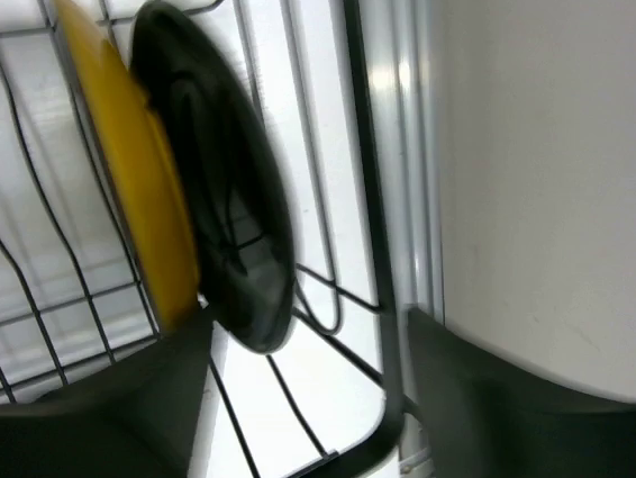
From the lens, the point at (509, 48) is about 280 millimetres away.
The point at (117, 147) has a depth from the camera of 116 millimetres.
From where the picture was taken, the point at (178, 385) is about 104 millimetres away.
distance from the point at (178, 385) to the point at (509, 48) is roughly 281 millimetres
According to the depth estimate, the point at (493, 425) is 75 millimetres from the camera.
